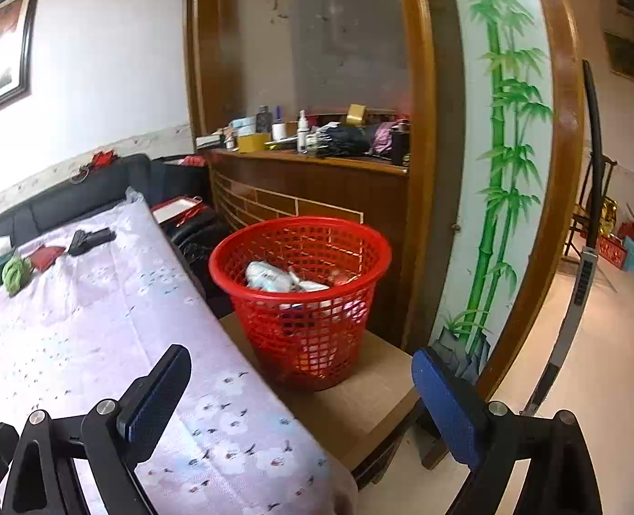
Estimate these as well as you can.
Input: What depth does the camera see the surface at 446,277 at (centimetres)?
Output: 63.3
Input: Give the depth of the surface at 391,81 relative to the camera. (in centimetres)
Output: 55.2
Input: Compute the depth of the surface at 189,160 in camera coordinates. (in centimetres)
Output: 128.7
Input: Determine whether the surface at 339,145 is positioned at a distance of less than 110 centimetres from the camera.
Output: yes
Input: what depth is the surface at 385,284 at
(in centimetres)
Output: 61.0
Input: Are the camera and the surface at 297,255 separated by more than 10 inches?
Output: yes
